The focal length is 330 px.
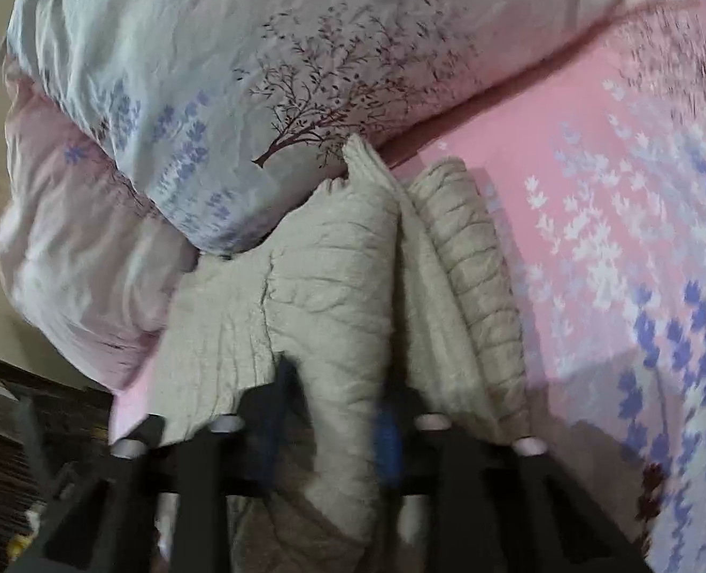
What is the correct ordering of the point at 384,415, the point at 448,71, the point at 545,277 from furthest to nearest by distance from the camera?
the point at 448,71
the point at 545,277
the point at 384,415

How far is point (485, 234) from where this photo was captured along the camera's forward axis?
0.120m

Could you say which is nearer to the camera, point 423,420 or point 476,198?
point 423,420

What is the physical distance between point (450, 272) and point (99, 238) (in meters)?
0.325

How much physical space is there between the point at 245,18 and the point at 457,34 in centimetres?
9.7

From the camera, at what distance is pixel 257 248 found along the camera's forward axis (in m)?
0.245

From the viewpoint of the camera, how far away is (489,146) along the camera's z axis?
0.143m

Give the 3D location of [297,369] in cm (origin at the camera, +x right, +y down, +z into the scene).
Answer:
(-1.7, 2.7, 10.2)

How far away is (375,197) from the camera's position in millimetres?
120

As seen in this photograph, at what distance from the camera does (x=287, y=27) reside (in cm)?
11.2

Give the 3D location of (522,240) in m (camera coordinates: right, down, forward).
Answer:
(0.069, -0.018, 0.120)

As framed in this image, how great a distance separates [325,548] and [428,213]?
123 mm

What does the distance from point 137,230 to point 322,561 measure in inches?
12.71

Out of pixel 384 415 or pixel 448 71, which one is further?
pixel 448 71

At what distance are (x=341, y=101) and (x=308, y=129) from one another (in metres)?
0.025

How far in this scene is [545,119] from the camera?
122 millimetres

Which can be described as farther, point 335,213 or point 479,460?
point 335,213

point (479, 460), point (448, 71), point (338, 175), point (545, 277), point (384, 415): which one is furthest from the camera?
point (338, 175)

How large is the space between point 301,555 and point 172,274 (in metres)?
0.301

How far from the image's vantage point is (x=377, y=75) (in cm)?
13.2

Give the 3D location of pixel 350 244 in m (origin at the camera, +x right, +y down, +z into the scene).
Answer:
(-0.001, -0.014, 0.110)

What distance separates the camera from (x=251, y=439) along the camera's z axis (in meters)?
0.072

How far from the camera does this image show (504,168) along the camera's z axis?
134mm
